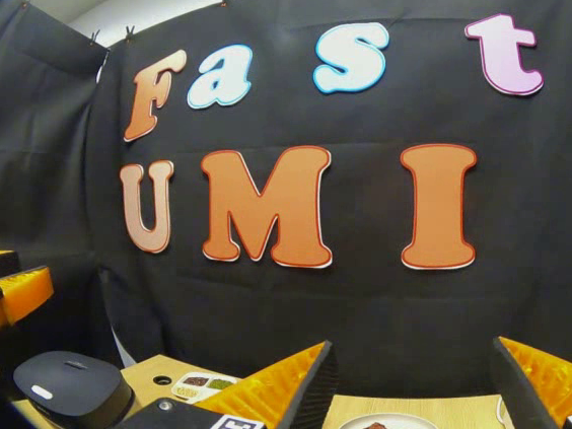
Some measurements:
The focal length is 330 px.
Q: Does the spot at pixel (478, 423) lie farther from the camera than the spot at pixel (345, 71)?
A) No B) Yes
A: A
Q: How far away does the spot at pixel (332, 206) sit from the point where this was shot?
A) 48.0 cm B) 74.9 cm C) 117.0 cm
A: B
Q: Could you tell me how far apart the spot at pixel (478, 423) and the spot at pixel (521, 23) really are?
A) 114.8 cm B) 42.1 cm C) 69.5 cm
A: A
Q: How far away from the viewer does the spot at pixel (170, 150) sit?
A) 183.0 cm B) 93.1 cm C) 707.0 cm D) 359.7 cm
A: B
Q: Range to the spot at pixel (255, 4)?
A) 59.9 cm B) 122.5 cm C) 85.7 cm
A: C
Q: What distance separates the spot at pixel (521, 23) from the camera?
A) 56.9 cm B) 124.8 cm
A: A
